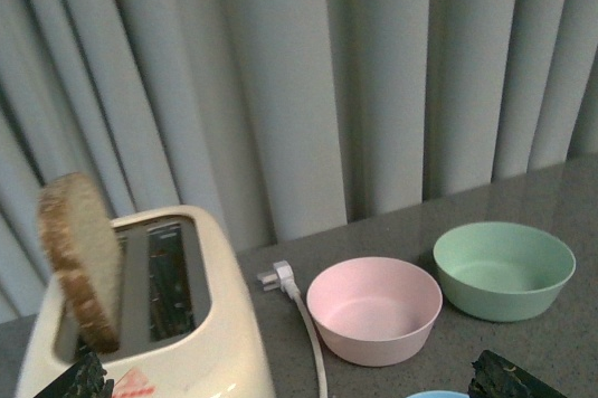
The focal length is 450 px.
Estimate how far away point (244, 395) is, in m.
0.202
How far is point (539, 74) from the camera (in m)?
0.533
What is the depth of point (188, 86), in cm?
45.4
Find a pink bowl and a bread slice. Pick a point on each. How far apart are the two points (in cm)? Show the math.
Pink bowl: pixel (372, 305), depth ≈ 44.7 cm
Bread slice: pixel (79, 244), depth ≈ 24.7 cm
Gap in the image plane ≈ 22.8 cm
Depth gap = 44.7 - 24.7 = 20.0 cm
Straight-line distance = √(gap in the image plane² + depth gap²) = √(22.8² + 20.0²) = 30.3 cm
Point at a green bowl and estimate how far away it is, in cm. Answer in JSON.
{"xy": [504, 272], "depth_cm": 45.4}
